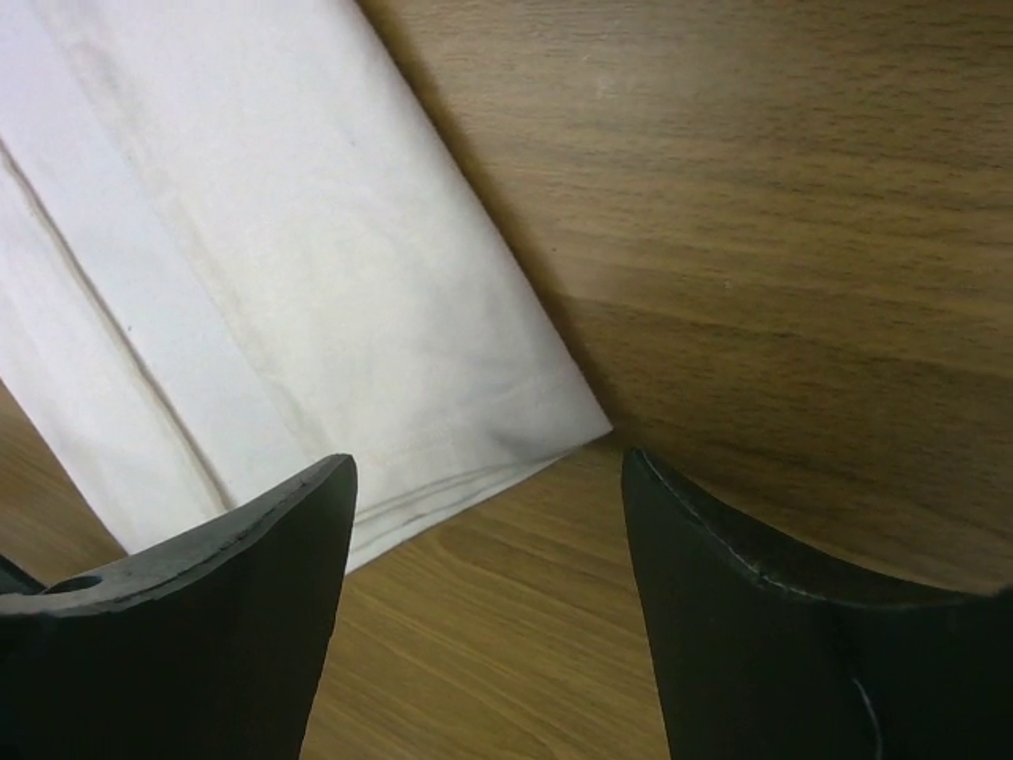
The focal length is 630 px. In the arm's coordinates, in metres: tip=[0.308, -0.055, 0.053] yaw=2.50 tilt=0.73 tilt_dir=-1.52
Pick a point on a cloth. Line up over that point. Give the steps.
Cloth: at (258, 276)
Where the gripper would land: (537, 428)
Offset right in the picture ≈ -0.100 m
Offset up in the picture ≈ 0.035 m
Picture right, in the arm's axes = (cos(yaw), sin(yaw)) = (cos(2.50), sin(2.50)) = (-0.801, 0.598)
Picture up, in the arm's axes = (-sin(yaw), cos(yaw)) = (-0.598, -0.801)
Move = offset right × picture right + offset up × picture up = -0.100 × (-0.801, 0.598) + 0.035 × (-0.598, -0.801) = (0.059, -0.088) m
Target = tip + move = (0.308, -0.055) + (0.059, -0.088) = (0.367, -0.143) m
Length of the move = √(0.059² + (-0.088)²) = 0.106 m
Already lined up (within 0.02 m)? 0.106 ≥ 0.02, so no
